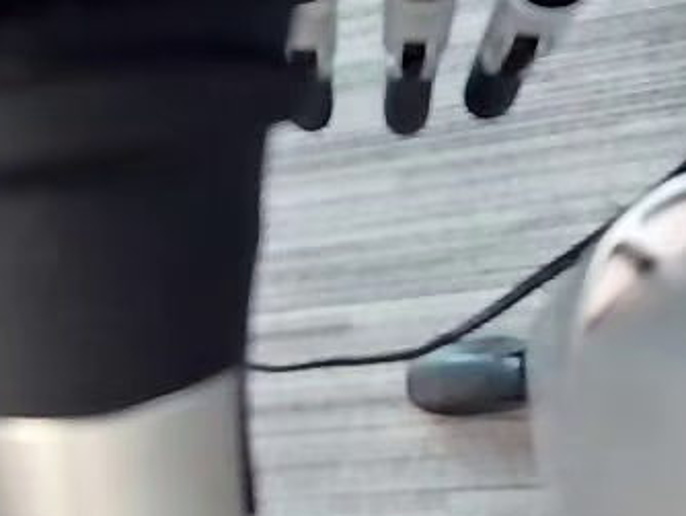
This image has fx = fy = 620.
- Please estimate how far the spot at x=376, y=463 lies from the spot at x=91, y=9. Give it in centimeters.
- The distance is about 59.1 cm.
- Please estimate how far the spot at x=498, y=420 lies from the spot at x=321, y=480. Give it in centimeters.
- The distance is about 17.8 cm.
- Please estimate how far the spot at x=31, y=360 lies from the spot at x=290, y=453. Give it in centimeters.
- The distance is about 58.2 cm.
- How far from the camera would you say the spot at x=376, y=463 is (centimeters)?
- The depth is 59.2 cm.
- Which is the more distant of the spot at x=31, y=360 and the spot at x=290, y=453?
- The spot at x=290, y=453, by depth.
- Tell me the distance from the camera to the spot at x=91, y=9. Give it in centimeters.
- Its depth is about 4.4 cm.
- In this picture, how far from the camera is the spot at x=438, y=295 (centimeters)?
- About 60.5 cm.
